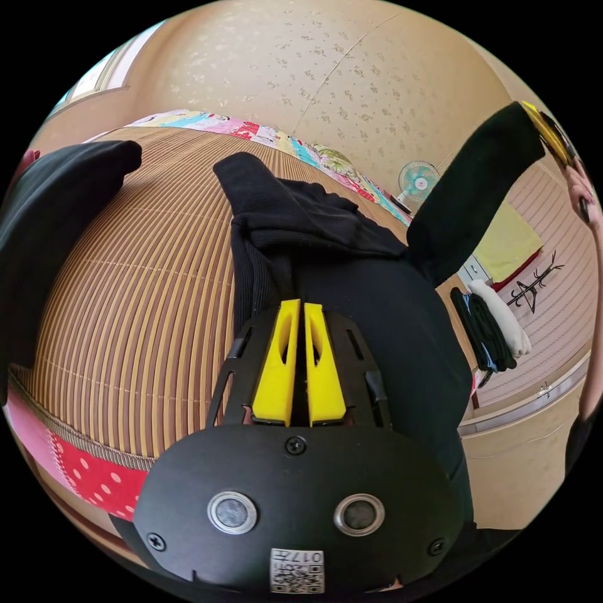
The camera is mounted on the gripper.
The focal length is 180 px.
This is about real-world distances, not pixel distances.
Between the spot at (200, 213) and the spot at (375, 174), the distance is 217 cm.
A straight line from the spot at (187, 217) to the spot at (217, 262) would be 10 cm long.
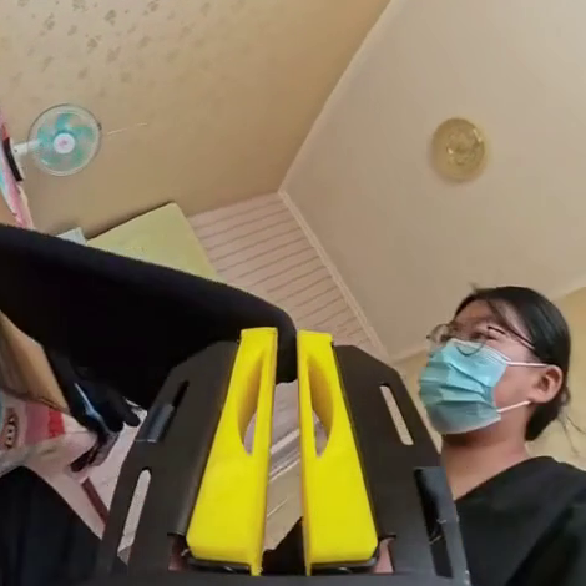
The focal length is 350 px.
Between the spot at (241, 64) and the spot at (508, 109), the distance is 208 cm.
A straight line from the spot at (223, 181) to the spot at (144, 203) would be 94 cm long.
